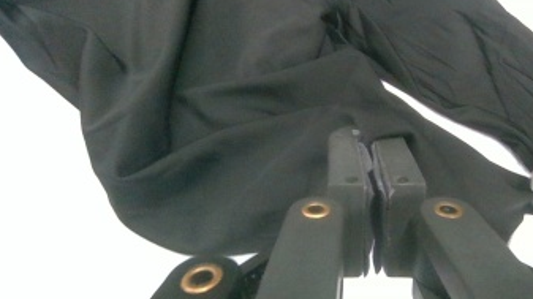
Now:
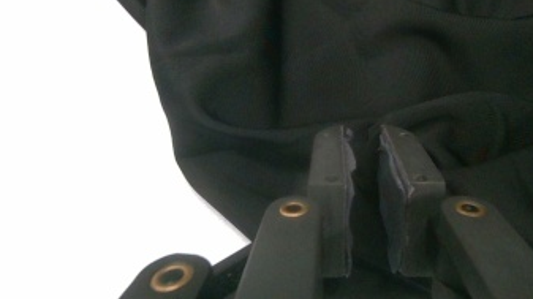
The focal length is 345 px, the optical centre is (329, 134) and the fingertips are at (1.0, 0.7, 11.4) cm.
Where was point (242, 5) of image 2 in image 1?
[151, 86]
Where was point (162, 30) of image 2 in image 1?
[88, 110]
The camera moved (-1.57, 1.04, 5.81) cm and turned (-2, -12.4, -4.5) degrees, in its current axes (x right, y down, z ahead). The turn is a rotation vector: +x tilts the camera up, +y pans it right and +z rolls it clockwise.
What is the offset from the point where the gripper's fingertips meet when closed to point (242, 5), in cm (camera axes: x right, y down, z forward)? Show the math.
Same point in image 1: (151, 86)
Lens distortion: small
Without the rotation = (151, 86) rotated by (2, 12.4, 4.5) degrees = (241, 68)
Shift in y = 68 - 5 = 63 px
Pixels from centre = 68 - 134 = -66 px
Depth = (focal length · move down - pixels from centre · move ahead) / shift = (345 · 1.04 - (-66) · 5.81) / 63 = (358.8 - (-383.46)) / 63 = 742.26 / 63 = 11.8 cm
Right of the camera = (x - centre x) · depth / focal length = (242 - 329) · 11.8 / 345 = -3.0 cm
Down from the camera = (y - centre y) · depth / focal length = (5 - 134) · 11.8 / 345 = -4.4 cm
Offset = (right, down, depth) - fingertips = (-3.0, -4.4, 11.8) - (1.0, 0.7, 11.4) = (-4.0, -5.1, 0.4) cm
Between the fingers? no
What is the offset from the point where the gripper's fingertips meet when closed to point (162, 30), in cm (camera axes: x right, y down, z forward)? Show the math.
Same point in image 1: (88, 110)
Lens distortion: small
Without the rotation = (88, 110) rotated by (2, 12.4, 4.5) degrees = (188, 87)
Shift in y = 87 - 30 = 57 px
Pixels from centre = 87 - 134 = -47 px
Depth = (focal length · move down - pixels from centre · move ahead) / shift = (345 · 1.04 - (-47) · 5.81) / 57 = (358.8 - (-273.07)) / 57 = 631.87 / 57 = 11.1 cm
Right of the camera = (x - centre x) · depth / focal length = (162 - 329) · 11.1 / 345 = -5.4 cm
Down from the camera = (y - centre y) · depth / focal length = (30 - 134) · 11.1 / 345 = -3.3 cm
Offset = (right, down, depth) - fingertips = (-5.4, -3.3, 11.1) - (1.0, 0.7, 11.4) = (-6.4, -4.0, -0.3) cm
Between the fingers? no
